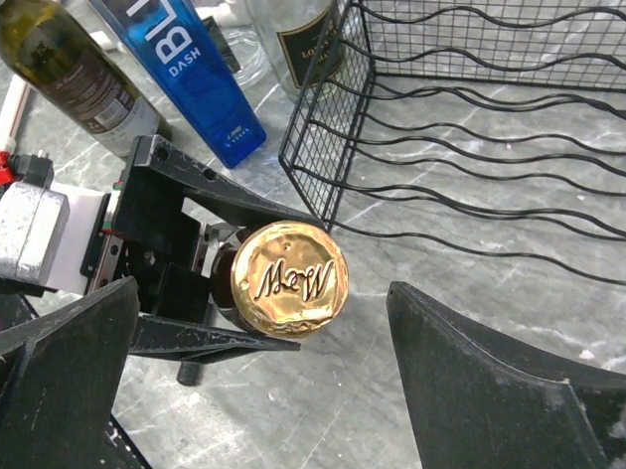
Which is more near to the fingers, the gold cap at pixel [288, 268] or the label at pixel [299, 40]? That would be the gold cap.
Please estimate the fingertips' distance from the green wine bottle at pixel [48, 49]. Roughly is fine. About 35 centimeters straight-line.
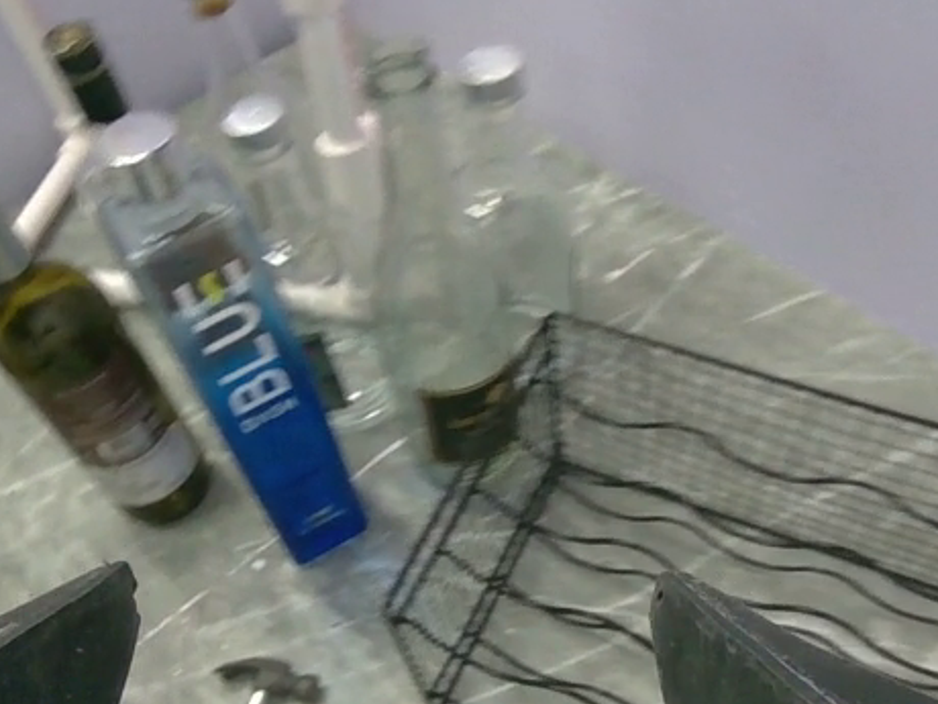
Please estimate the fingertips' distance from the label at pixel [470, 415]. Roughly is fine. About 40 centimeters straight-line.
